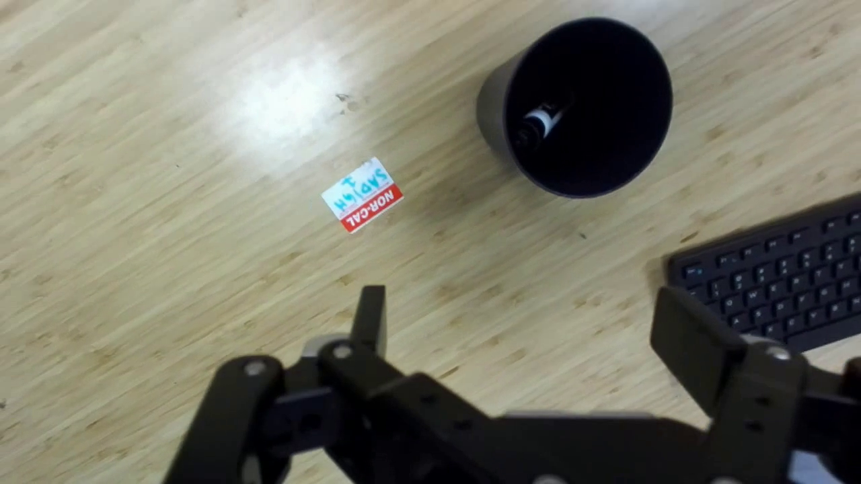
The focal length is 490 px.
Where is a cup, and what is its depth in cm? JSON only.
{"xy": [609, 124], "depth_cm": 29.7}
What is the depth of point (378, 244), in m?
0.382
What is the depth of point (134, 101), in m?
0.333
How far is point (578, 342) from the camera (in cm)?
43.0
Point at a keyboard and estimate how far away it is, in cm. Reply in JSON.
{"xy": [773, 275], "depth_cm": 41.5}
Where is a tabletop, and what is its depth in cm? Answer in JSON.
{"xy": [168, 283], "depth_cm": 37.1}
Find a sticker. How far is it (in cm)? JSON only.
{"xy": [362, 194], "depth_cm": 36.8}
